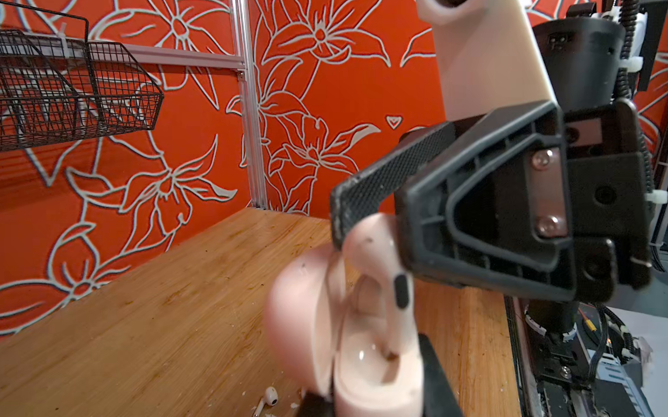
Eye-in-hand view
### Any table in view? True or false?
true

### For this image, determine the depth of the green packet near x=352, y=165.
There isn't a green packet in this view.

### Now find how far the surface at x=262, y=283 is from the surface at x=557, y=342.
The vector from the surface at x=557, y=342 to the surface at x=262, y=283 has a length of 49.3cm.

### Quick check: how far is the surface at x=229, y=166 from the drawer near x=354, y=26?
I can't find the drawer in this picture.

